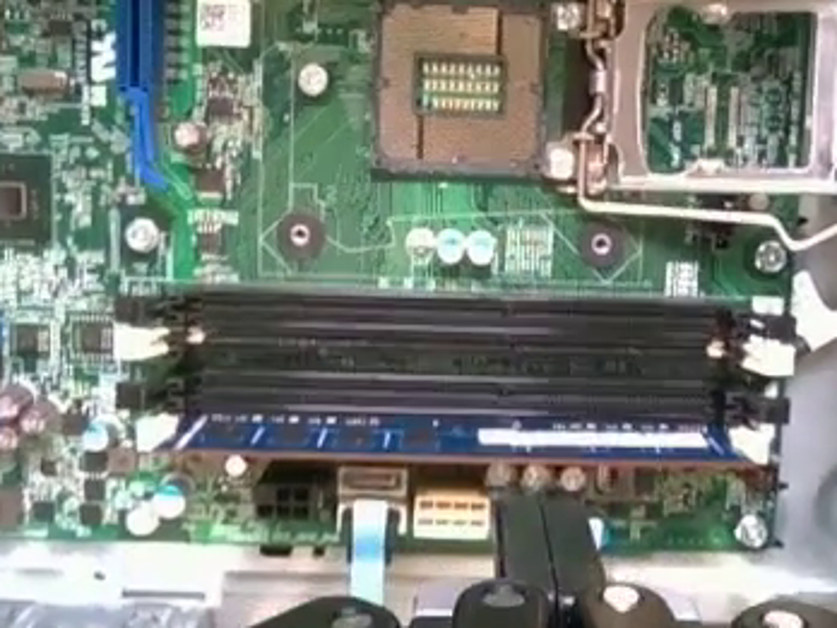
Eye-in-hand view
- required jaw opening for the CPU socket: 39 millimeters
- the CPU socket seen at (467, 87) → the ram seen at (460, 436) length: 84 millimeters
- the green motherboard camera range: 234 millimeters
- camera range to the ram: 224 millimeters
